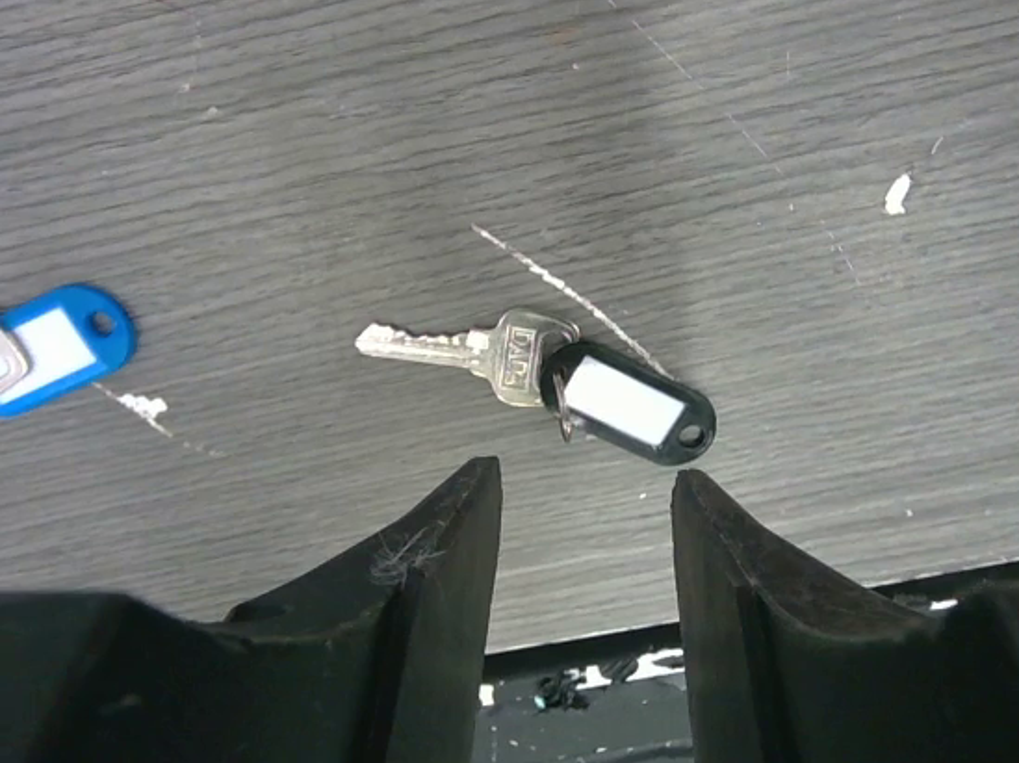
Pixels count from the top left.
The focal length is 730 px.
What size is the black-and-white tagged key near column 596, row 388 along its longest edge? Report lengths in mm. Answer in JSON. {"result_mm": 48}
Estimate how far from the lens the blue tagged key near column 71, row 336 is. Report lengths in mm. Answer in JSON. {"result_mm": 167}
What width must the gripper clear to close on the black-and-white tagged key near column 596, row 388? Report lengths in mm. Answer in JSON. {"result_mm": 21}
